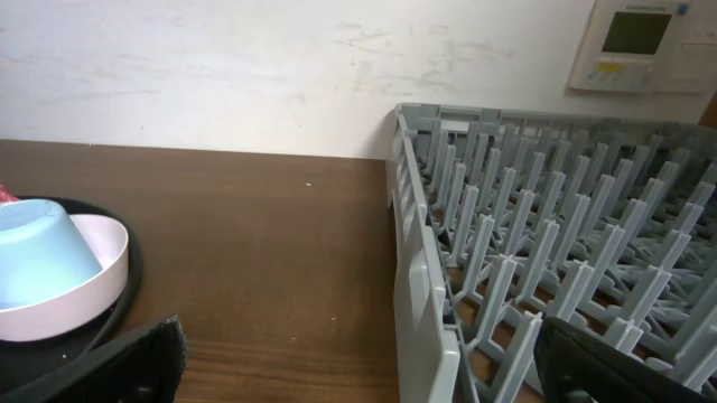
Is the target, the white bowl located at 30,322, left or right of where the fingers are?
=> Left.
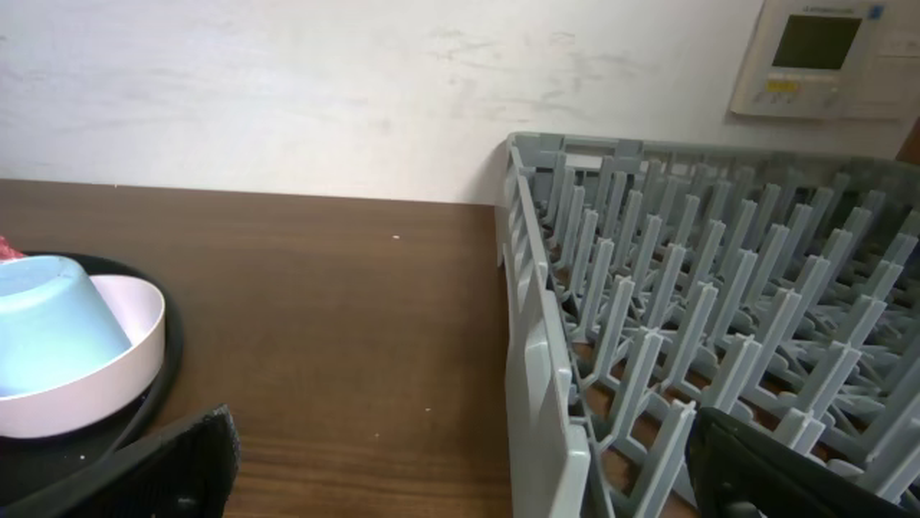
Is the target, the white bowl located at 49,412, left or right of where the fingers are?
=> Left.
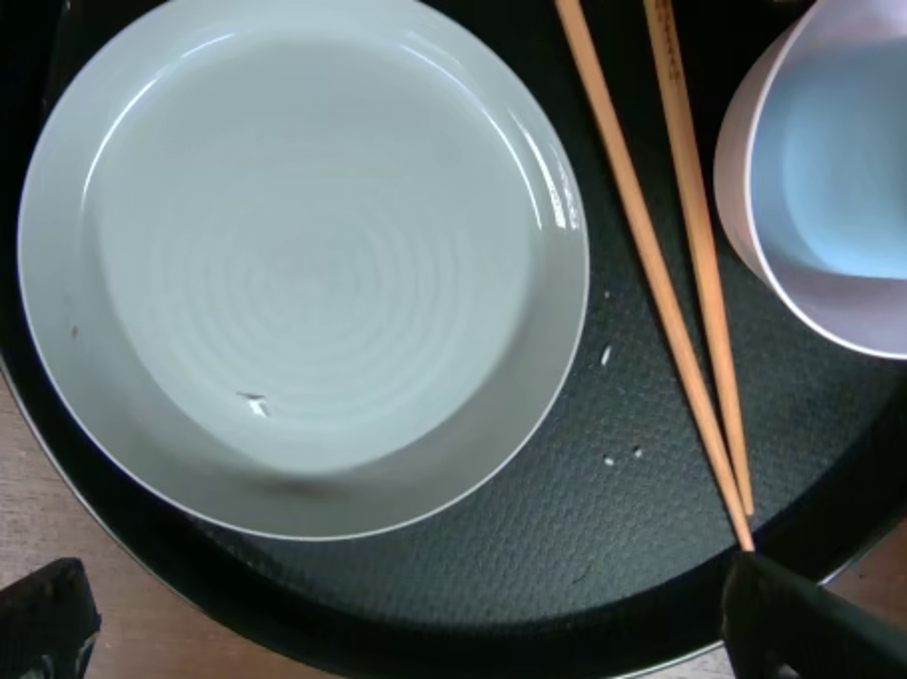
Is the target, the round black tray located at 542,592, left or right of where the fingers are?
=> Right.
